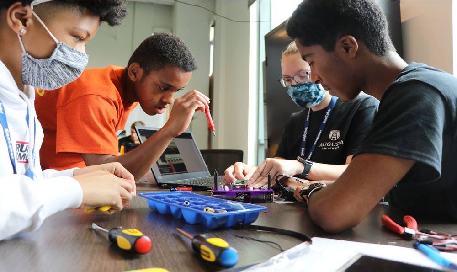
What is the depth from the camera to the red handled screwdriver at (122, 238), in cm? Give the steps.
Opposite edges: (92, 229), (152, 244)
Actual size across the line of sight ≈ 8.9 cm
Apparent size = √((152 − 92)² + (244 − 229)²) = 62 px
Focal length ≈ 320 px
Depth = focal length × actual size ÷ apparent size = 320 × 8.9 ÷ 62 = 45.9 cm
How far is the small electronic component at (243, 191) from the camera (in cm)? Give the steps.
Opposite edges: (213, 188), (273, 197)
Actual size across the line of sight ≈ 17.7 cm
Apparent size = √((273 − 213)² + (197 − 188)²) = 61 px
Depth = focal length × actual size ÷ apparent size = 320 × 17.7 ÷ 61 = 92.9 cm
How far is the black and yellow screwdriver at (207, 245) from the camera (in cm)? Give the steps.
Opposite edges: (177, 231), (237, 251)
Actual size across the line of sight ≈ 8.5 cm
Apparent size = √((237 − 177)² + (251 − 231)²) = 63 px
Depth = focal length × actual size ÷ apparent size = 320 × 8.5 ÷ 63 = 43.2 cm
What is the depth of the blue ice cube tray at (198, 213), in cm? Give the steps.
Opposite edges: (138, 194), (258, 217)
Actual size across the line of sight ≈ 25.5 cm
Apparent size = √((258 − 138)² + (217 − 194)²) = 122 px
Depth = focal length × actual size ÷ apparent size = 320 × 25.5 ÷ 122 = 66.9 cm
